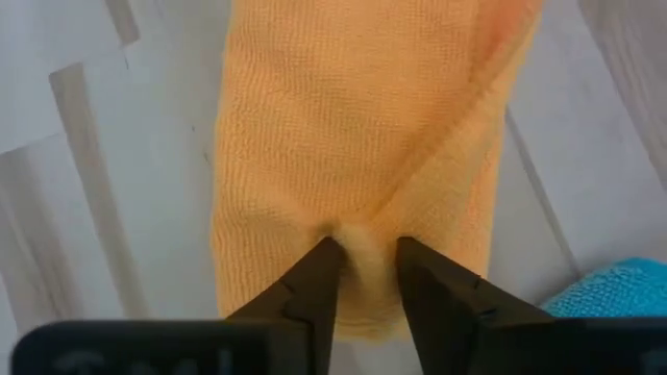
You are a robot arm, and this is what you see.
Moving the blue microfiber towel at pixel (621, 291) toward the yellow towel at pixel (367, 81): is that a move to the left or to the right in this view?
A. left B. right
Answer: A
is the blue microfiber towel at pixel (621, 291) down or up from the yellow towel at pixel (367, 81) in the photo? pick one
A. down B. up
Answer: A
